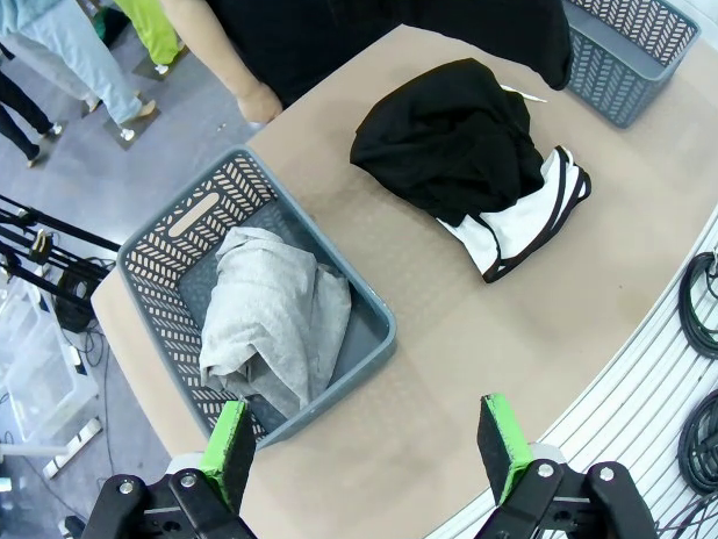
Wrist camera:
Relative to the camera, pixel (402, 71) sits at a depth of 24.5 inches.
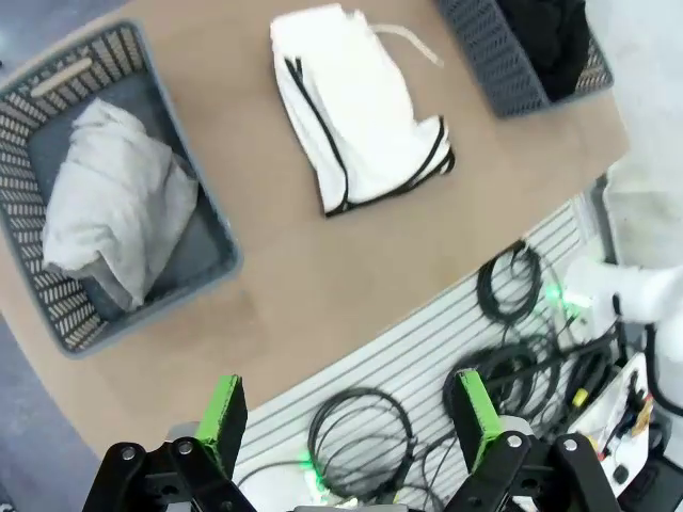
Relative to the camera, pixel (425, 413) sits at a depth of 28.8 inches.
